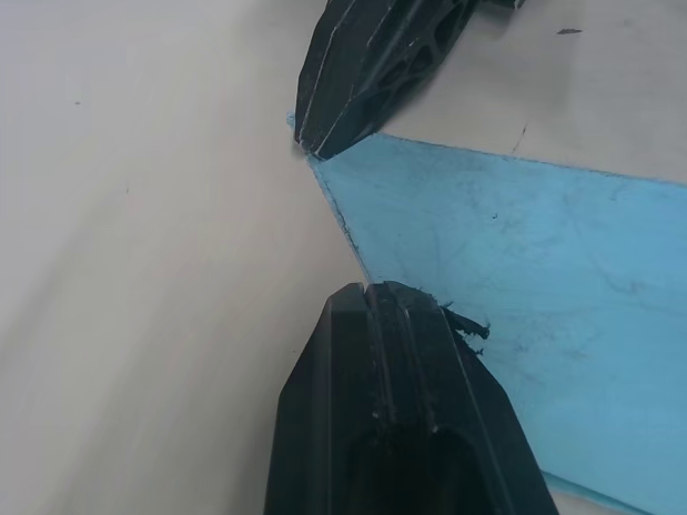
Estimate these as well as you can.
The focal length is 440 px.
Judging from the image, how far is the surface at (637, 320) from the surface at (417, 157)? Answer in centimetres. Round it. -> Around 6 cm, point to point.
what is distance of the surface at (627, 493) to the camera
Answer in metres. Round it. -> The camera is 0.07 m from the surface at (627, 493).
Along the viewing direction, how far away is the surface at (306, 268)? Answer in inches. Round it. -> The camera is 4 in from the surface at (306, 268).
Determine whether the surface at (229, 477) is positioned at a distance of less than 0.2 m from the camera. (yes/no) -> yes
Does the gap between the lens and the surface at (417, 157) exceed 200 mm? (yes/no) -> no
